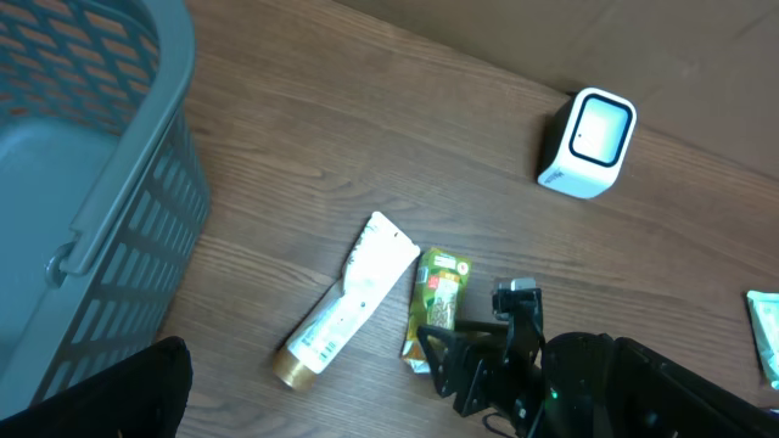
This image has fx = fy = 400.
Question: How far left/right must the TCP travel to sit in line with the grey basket at (x=104, y=189)?
Answer: left 5.6 inches

Question: How far must the arm move sideways so the gripper is aligned with the tube at (x=385, y=251)?
Answer: left 0.3 inches

Question: How far must the end effector move forward until its tips are level with the grey basket at (x=104, y=189)?
Answer: approx. 4.4 inches

